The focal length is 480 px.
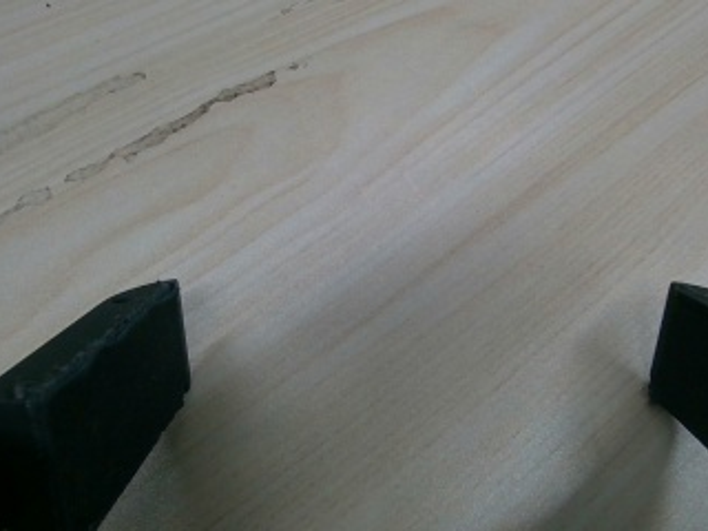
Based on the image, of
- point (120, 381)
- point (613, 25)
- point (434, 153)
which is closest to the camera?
point (120, 381)

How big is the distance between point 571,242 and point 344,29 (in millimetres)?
95

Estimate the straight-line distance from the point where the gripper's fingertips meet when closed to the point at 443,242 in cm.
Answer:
1.6

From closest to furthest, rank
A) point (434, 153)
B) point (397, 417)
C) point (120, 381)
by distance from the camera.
point (120, 381) < point (397, 417) < point (434, 153)

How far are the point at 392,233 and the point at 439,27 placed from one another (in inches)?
2.98

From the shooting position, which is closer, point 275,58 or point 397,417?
point 397,417

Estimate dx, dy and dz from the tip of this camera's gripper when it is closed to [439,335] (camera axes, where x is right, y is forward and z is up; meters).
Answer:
(0.004, -0.006, -0.008)

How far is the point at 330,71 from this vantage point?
0.466 feet

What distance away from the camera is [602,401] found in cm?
10.0

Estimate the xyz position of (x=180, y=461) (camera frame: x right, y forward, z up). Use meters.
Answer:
(-0.035, 0.098, -0.039)

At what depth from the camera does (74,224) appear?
122 mm

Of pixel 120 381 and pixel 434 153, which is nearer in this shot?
pixel 120 381

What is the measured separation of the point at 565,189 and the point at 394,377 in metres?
0.067

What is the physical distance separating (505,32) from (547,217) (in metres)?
0.067

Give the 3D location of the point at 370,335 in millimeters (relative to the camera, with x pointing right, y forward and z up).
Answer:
(4, 107, -16)

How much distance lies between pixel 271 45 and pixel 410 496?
0.130 metres

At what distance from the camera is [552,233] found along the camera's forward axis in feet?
0.385

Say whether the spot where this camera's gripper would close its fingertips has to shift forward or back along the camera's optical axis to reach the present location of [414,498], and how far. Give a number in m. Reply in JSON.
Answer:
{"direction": "back", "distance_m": 0.020}

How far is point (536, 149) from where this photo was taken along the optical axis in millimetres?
128

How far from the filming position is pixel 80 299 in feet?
0.369

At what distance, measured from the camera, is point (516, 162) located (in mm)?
126

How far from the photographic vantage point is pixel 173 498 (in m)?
0.095

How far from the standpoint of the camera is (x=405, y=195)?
0.123m

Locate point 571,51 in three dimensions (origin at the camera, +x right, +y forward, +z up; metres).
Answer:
(0.067, 0.144, 0.066)

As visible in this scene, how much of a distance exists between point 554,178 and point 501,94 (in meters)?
0.031

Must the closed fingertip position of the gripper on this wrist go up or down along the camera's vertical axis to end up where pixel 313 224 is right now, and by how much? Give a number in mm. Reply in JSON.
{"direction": "up", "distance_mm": 18}

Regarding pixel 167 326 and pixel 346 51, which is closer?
pixel 167 326
